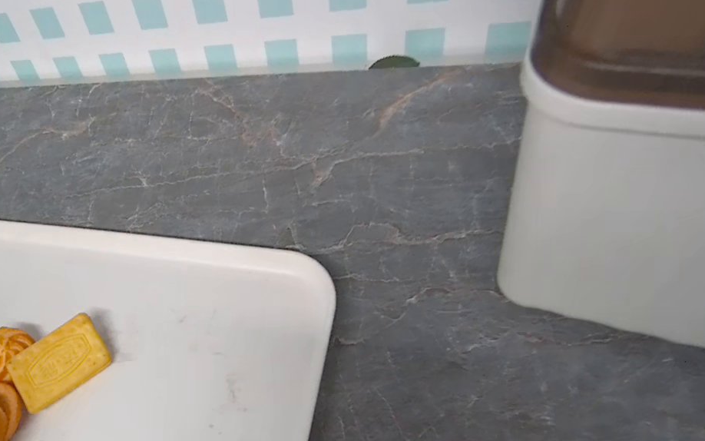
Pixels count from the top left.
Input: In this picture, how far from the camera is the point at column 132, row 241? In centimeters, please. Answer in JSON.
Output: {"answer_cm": 34.1}
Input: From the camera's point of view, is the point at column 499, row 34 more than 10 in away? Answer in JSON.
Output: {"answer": true}
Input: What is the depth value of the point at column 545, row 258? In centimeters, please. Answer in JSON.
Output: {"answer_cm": 27.7}
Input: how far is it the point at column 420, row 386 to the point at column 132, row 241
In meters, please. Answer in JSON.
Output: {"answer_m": 0.207}
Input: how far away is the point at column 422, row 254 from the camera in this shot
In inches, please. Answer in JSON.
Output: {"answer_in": 13.2}
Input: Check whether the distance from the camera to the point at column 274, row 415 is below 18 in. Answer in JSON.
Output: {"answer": true}
